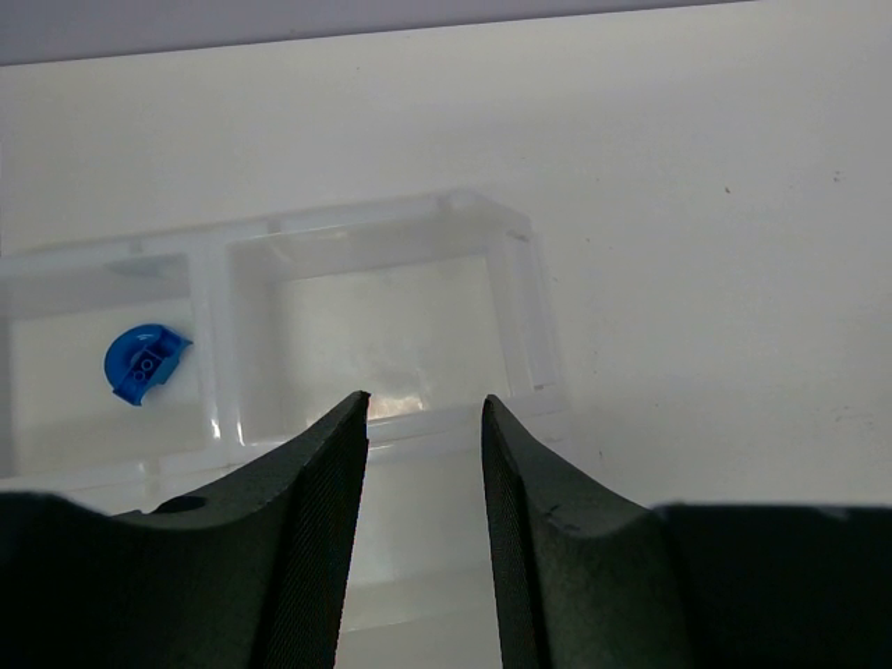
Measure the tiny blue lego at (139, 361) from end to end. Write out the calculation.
Real span: about 4.8 cm
Edge pixels: (117, 395), (163, 326)
Apparent span = sqrt((163 - 117)^2 + (395 - 326)^2) = 83 px
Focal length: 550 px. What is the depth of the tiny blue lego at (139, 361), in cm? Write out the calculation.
Distance = focal length * real span / apparent span = 550 * 4.8 / 83 = 31.8 cm
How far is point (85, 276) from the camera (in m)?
0.291
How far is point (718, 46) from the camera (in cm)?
39.2
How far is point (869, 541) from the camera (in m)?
0.032
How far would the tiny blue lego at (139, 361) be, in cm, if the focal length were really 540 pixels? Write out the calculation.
Distance = focal length * real span / apparent span = 540 * 4.8 / 83 = 31.2 cm
